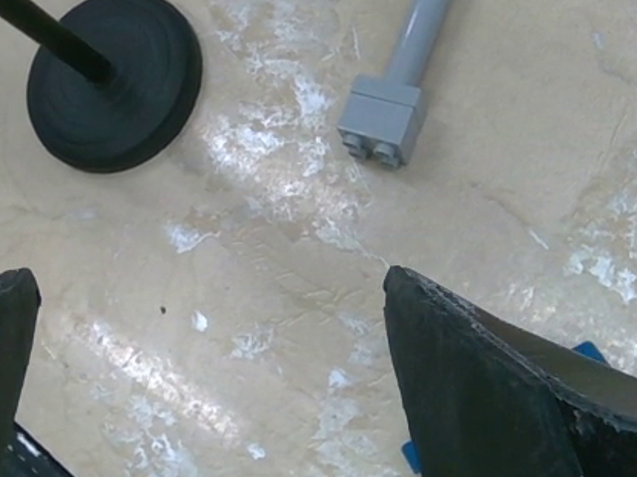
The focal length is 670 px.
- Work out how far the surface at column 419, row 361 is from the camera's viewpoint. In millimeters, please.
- Roughly 129 millimeters.
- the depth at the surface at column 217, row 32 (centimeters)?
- Looks like 38.2 centimeters.
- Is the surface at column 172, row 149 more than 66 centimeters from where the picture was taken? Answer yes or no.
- No
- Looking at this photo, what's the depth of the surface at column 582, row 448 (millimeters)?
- I'd say 75 millimeters.
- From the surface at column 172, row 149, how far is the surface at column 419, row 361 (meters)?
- My estimate is 0.276 meters.
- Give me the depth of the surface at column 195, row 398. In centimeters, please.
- The camera is 34.3 centimeters from the surface at column 195, row 398.
